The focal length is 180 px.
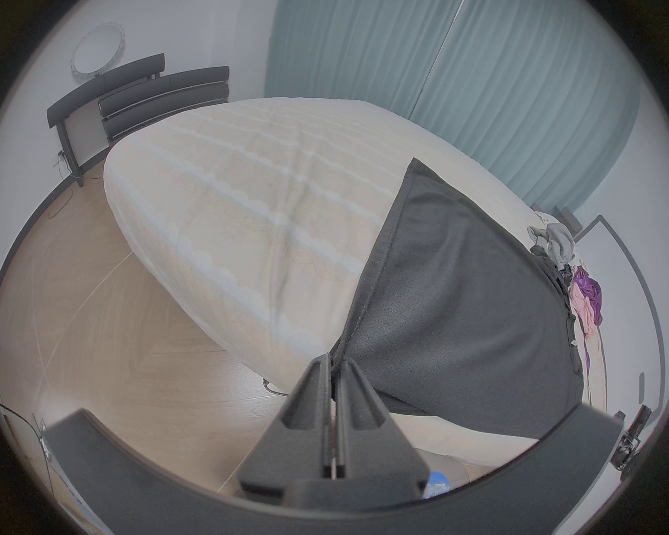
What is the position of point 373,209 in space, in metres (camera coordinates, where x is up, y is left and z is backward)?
(0.073, -0.049, -0.218)

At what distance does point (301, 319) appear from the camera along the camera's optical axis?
12.9 centimetres

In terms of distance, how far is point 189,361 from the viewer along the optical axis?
1.296ft

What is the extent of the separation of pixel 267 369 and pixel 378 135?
57.3 cm

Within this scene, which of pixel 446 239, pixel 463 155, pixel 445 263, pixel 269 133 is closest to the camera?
pixel 445 263

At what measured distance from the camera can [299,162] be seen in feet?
0.779

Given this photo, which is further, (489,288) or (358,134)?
(358,134)

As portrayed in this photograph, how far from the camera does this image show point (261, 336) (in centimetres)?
12.6

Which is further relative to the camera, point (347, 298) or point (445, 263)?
point (445, 263)

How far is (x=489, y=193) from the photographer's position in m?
0.480

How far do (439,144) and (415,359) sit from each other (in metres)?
0.967

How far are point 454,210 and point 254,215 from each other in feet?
0.987

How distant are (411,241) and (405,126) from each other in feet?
2.862

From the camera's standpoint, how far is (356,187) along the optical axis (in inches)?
9.32

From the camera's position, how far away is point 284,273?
0.142m

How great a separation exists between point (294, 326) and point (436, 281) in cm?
14.1

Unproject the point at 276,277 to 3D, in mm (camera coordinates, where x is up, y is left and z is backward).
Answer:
(-8, 46, -139)

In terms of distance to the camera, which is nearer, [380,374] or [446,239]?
[380,374]

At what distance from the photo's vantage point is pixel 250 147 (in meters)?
0.234

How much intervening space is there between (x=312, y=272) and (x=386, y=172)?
25.1 cm

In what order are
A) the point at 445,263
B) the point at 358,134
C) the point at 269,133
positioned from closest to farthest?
the point at 445,263
the point at 269,133
the point at 358,134

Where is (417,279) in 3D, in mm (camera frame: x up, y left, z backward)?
(-11, -80, -164)

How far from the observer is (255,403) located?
15.52 inches
